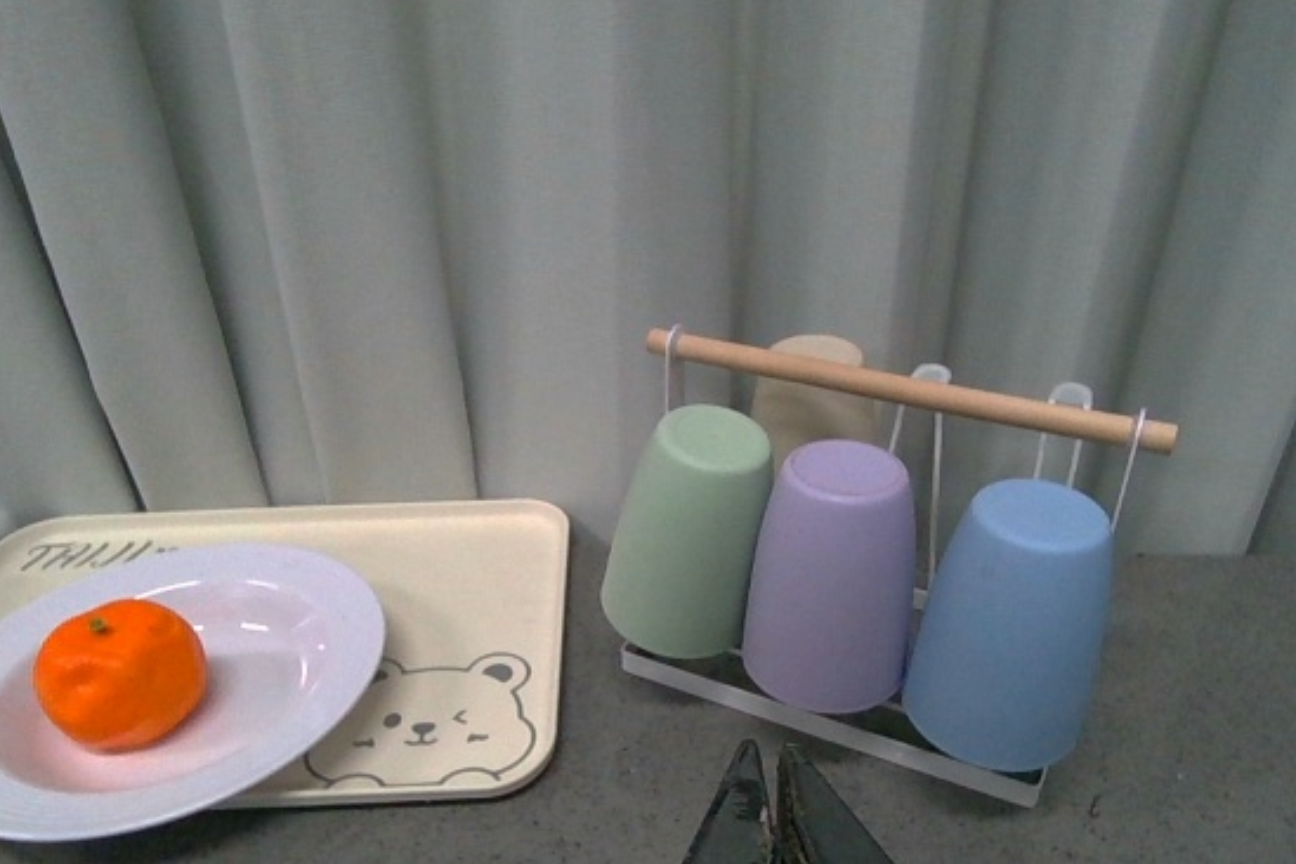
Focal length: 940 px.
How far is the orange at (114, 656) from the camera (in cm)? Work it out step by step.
True size ≈ 7.1 cm
Opposite edges: (98, 606), (145, 748)
Size in the image = √((145 − 98)² + (748 − 606)²) = 150 px
Distance = focal length × true size ÷ size in the image = 940 × 7.1 ÷ 150 = 44.5 cm
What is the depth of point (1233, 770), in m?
0.453
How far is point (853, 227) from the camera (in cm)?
52.7
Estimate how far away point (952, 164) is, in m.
0.534
